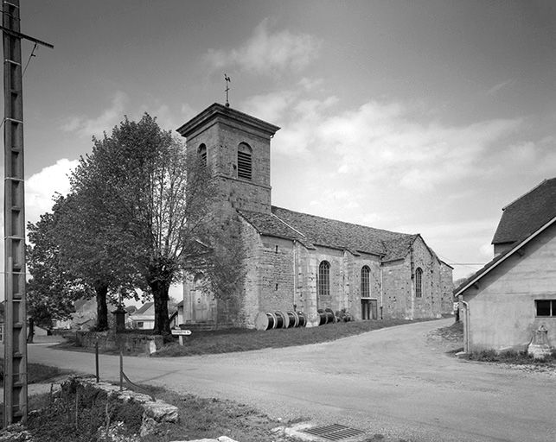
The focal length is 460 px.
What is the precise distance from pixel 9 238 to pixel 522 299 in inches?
659

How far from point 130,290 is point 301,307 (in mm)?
12243

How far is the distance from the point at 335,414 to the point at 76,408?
15.8ft

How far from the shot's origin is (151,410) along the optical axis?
24.8ft

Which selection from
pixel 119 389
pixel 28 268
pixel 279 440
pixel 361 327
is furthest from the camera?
pixel 28 268

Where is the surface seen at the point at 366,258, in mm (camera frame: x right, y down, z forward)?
(8064, 3439, 41812)

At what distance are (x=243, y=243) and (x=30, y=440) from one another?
2582 cm

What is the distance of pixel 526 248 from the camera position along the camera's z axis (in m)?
17.2

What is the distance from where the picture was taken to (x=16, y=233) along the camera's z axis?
367 inches

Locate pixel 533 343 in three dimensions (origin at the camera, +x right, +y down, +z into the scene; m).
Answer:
(9.08, 4.34, 16.22)

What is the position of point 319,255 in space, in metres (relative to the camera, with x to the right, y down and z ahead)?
(3.37, 2.84, 37.12)

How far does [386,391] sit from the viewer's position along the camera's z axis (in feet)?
35.1

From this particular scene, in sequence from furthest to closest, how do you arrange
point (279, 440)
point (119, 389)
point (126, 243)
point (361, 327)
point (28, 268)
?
point (28, 268) → point (361, 327) → point (126, 243) → point (119, 389) → point (279, 440)

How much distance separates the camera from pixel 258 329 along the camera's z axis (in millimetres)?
30172

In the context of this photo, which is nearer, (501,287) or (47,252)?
(501,287)

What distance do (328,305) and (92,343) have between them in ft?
59.8

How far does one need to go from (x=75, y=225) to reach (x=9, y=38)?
1369cm

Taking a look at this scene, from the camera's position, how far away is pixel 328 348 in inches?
860

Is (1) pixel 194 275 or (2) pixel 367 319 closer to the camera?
(1) pixel 194 275

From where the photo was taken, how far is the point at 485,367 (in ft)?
49.0

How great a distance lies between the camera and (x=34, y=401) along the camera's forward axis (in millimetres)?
10594

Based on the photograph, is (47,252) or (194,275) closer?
(194,275)

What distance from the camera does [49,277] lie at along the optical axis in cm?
3441
